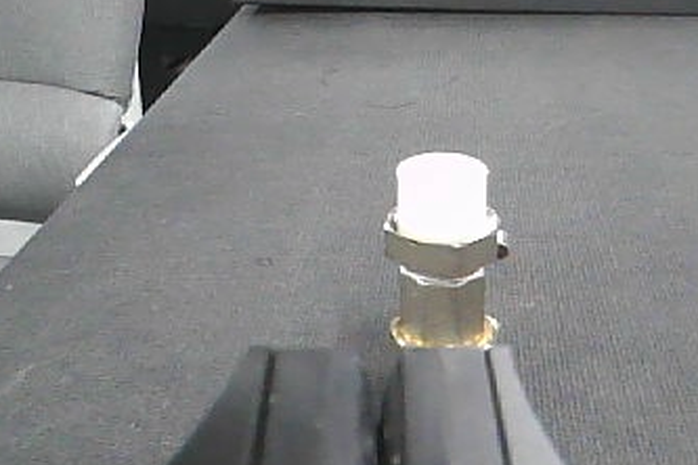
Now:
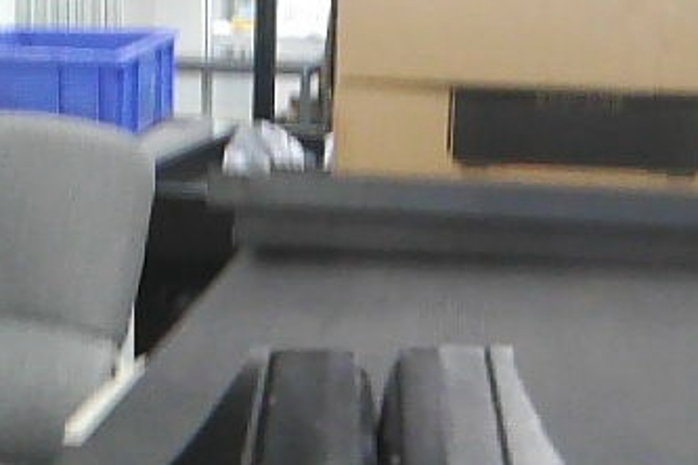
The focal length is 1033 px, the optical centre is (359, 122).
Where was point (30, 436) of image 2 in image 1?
[42, 189]
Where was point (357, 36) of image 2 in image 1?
out of view
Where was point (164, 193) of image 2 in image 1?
out of view
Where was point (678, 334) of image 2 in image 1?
[682, 73]
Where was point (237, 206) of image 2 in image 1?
out of view
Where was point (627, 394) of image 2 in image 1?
[630, 128]
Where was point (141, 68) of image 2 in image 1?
out of view
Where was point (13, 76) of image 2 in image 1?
out of view
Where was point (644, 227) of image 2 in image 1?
out of view
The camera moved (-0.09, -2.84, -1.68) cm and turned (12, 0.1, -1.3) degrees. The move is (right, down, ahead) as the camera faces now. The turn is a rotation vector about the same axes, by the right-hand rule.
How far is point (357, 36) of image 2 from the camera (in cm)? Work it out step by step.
Same point in image 1: out of view, so can't triangulate
Depth by eye ≈ 94.5 cm
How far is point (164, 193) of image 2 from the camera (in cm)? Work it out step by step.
Same point in image 1: out of view, so can't triangulate
Depth by eye ≈ 128.5 cm
